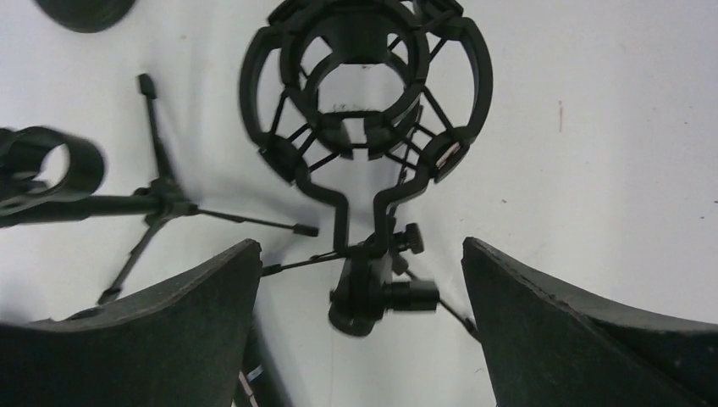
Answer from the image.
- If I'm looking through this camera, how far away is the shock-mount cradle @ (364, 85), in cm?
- Around 31 cm
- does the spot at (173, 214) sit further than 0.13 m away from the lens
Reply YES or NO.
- YES
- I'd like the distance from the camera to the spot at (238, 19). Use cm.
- Around 33 cm
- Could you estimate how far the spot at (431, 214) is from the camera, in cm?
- Around 31 cm
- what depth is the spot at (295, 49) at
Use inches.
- Around 5 in
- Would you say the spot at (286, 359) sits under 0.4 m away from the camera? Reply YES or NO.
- YES
